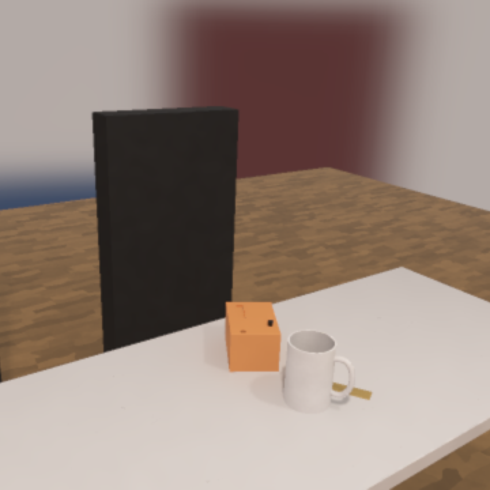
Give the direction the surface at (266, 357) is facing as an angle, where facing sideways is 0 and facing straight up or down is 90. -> about 0 degrees
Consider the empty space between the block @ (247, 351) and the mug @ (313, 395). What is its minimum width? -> about 55 millimeters
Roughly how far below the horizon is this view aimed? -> about 20 degrees
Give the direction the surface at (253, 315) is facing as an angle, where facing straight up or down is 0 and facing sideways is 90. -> about 0 degrees
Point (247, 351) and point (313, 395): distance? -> about 160 millimeters
